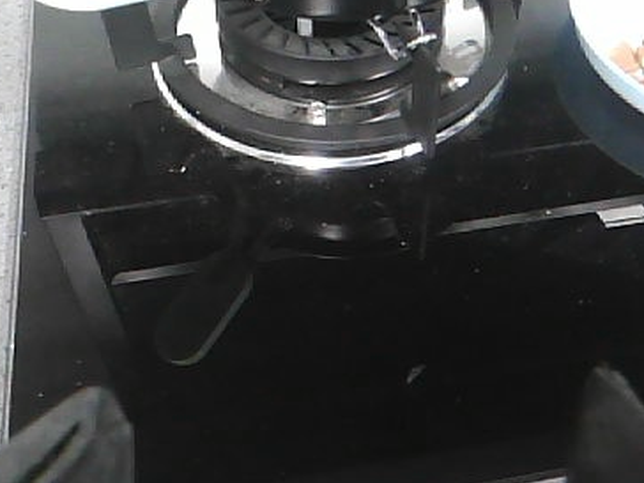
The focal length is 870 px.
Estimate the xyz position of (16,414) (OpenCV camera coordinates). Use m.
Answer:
(-0.109, 0.062, 0.319)

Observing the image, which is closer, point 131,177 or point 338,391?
point 338,391

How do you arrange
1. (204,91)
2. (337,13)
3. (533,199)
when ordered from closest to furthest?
(337,13), (533,199), (204,91)

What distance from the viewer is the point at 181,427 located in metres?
0.312

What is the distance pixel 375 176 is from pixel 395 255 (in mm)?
45

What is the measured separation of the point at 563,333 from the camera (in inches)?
12.97

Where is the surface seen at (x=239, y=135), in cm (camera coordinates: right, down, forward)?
(-3.6, -4.7, 38.9)

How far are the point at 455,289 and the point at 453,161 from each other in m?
0.071

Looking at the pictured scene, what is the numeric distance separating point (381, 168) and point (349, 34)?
0.061 metres

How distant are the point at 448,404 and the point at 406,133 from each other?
0.420 feet

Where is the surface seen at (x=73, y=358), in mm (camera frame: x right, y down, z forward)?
(-93, 44, 332)

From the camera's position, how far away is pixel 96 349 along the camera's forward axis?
1.097 ft

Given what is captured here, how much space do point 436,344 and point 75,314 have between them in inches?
5.55

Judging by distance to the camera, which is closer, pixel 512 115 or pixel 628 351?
pixel 628 351

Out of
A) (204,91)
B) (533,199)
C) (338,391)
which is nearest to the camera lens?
(338,391)

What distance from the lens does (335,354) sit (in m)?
0.328

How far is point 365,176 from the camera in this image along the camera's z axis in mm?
384

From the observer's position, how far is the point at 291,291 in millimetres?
347

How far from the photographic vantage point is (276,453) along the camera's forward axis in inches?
11.96

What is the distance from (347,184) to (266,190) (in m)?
0.036

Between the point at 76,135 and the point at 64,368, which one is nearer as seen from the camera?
the point at 64,368

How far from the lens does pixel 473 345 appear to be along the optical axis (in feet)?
1.074

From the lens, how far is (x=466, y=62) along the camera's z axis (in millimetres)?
415
